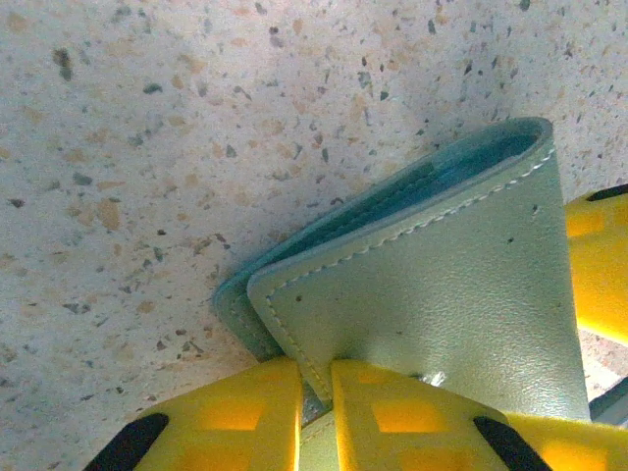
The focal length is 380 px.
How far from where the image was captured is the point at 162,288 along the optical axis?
76mm

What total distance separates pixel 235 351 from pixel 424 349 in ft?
0.144

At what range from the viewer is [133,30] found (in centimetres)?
6.1

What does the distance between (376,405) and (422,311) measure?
24 mm

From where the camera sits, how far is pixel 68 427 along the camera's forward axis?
76 millimetres

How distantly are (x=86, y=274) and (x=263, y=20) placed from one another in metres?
0.056

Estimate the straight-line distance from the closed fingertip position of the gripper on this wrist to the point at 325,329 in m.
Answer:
0.019

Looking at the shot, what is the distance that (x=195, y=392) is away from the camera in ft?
0.232

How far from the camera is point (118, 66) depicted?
61 mm

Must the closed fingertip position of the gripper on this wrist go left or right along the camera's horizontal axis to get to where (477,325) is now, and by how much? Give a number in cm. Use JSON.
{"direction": "right", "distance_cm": 3.6}

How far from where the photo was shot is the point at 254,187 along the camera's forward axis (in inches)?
3.09

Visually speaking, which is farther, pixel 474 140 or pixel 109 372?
pixel 474 140

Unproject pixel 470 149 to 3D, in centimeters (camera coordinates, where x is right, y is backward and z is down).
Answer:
(4.0, -9.7, -2.2)

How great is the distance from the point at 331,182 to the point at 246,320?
3.6 cm

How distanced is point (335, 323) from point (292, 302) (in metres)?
0.011

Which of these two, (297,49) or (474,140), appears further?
(474,140)

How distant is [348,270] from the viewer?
7.5 centimetres

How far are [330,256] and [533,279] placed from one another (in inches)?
1.84

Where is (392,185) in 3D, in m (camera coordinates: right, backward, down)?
(0.019, -0.092, -0.012)

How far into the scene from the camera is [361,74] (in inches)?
3.20

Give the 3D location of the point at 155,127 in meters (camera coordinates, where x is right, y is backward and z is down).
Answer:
(-0.028, -0.067, -0.019)

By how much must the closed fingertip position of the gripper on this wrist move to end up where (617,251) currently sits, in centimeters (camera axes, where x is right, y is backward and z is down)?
(8.0, -0.9, -3.0)

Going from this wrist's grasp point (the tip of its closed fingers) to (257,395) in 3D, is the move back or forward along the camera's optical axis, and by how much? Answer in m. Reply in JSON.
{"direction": "back", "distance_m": 0.023}

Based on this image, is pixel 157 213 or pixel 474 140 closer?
pixel 157 213

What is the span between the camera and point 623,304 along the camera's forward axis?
0.355ft
